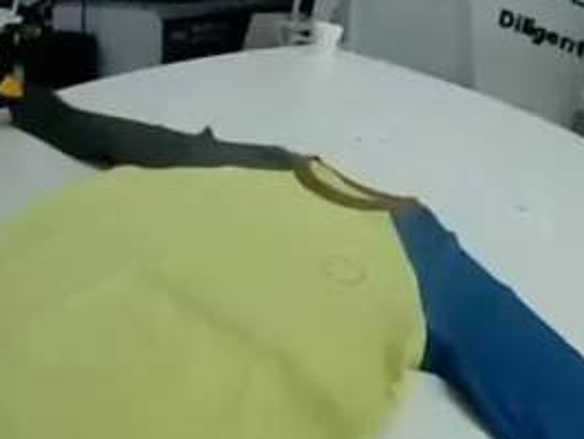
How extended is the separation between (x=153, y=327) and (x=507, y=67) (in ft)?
8.716

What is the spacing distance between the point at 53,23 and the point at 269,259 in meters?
3.027

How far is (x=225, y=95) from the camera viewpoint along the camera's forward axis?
2.356 feet

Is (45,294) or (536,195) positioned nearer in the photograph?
(45,294)

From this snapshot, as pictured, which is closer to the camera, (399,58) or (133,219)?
(133,219)

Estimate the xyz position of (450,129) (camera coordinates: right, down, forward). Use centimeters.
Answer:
(25.7, -15.3, 72.8)

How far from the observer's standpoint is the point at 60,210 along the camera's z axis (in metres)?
0.383

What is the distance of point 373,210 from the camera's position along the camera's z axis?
0.439 meters

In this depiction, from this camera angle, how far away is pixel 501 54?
7.814 feet

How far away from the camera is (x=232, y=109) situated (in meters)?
0.664

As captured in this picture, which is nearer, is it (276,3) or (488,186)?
(488,186)

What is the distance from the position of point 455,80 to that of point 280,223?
117.4 centimetres

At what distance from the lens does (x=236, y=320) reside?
0.297m

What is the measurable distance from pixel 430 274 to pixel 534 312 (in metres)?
0.096

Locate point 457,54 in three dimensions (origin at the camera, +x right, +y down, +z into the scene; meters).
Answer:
(0.517, -0.538, 1.361)

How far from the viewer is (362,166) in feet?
1.771

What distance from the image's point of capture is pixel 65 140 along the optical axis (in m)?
0.523

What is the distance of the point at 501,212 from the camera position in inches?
19.49

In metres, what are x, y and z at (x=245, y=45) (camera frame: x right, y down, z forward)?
(-0.265, -1.014, 2.569)

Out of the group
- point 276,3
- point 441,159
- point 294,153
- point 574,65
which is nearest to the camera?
point 294,153

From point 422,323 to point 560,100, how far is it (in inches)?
99.02

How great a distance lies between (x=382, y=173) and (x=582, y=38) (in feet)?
7.659

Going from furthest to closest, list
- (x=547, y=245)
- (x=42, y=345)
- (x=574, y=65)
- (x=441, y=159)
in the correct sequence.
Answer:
(x=574, y=65) → (x=441, y=159) → (x=547, y=245) → (x=42, y=345)
